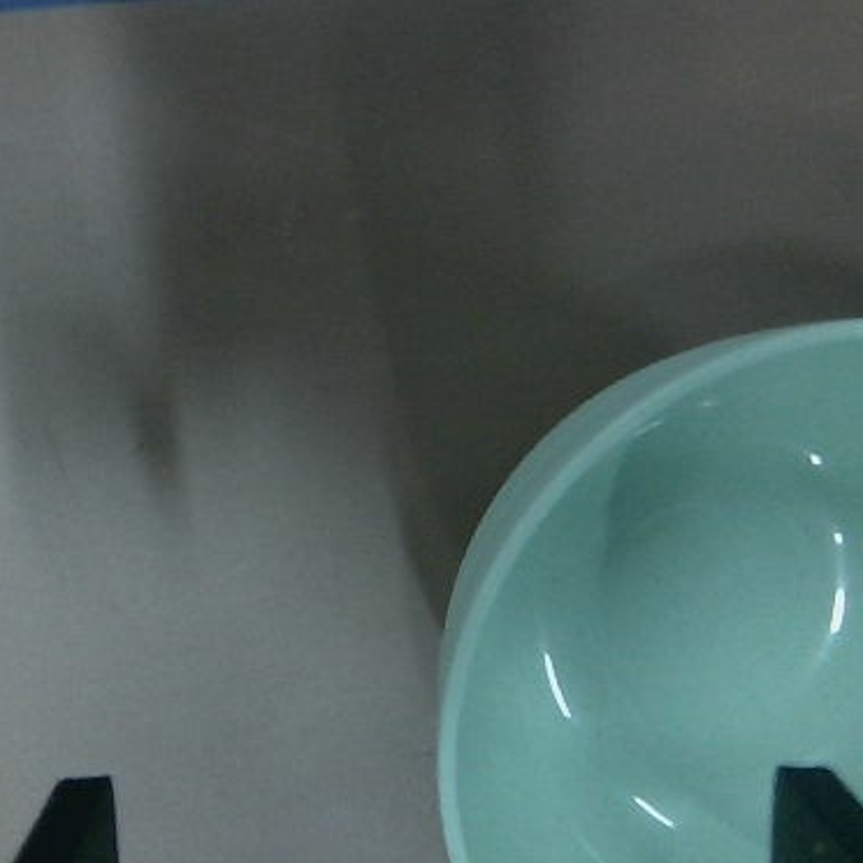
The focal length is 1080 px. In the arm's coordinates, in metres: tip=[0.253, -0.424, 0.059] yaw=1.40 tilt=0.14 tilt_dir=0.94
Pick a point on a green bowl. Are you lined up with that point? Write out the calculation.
Green bowl: pixel (799, 546)
Spot straight below the gripper: (376, 630)
Gap right in the image: about 0.090 m
Gap up in the image: about 0.014 m
Image right, in the arm's axes = (cos(yaw), sin(yaw)) = (cos(1.40), sin(1.40)) = (0.170, 0.985)
Image up, in the arm's axes = (-sin(yaw), cos(yaw)) = (-0.985, 0.170)
Move = gap right * image right + gap up * image up = 0.090 * (0.170, 0.985) + 0.014 * (-0.985, 0.170) = (0.002, 0.091) m
Goal = tip + move = (0.253, -0.424) + (0.002, 0.091) = (0.255, -0.333) m
Length of the move = sqrt(0.002^2 + 0.091^2) = 0.091 m
Lined up (within 0.02 m)? 0.091 >= 0.02, so no
